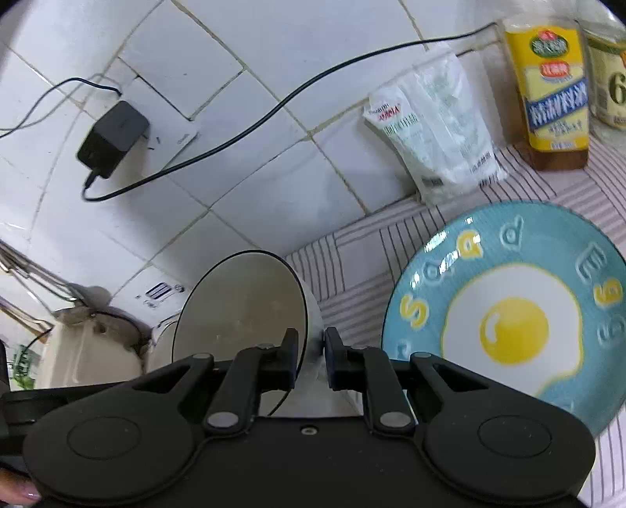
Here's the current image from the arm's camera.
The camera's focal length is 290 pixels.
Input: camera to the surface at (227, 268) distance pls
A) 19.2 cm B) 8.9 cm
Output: A
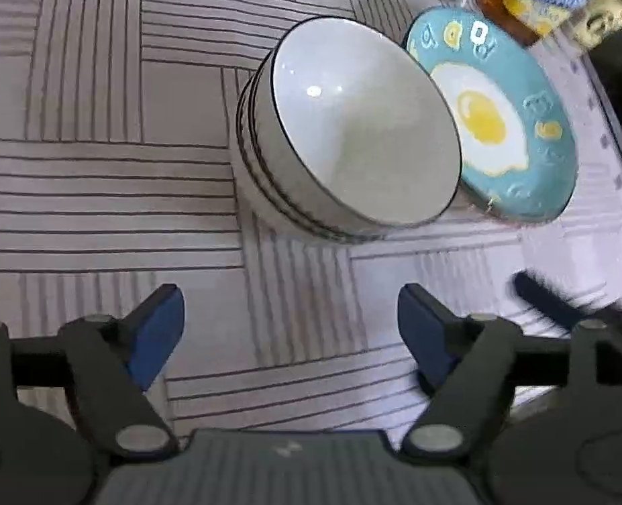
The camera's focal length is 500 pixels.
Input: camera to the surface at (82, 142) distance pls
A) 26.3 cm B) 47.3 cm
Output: A
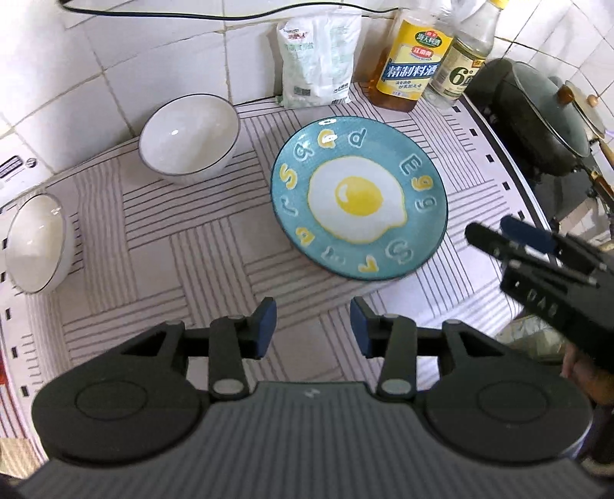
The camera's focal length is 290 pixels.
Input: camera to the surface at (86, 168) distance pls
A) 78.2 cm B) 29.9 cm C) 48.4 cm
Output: B
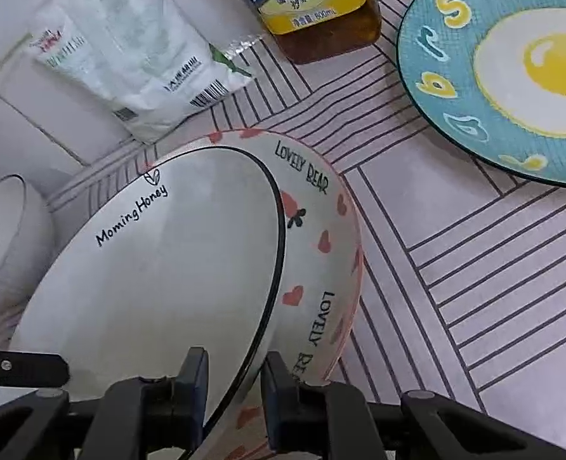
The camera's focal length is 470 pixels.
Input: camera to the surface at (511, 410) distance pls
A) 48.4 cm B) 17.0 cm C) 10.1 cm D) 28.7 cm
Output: B
